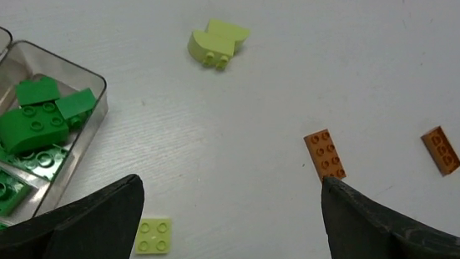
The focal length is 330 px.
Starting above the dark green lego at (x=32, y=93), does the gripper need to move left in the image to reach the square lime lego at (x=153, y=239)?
No.
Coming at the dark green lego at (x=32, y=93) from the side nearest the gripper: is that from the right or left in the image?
Right.
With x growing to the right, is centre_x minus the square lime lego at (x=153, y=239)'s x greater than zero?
Yes.
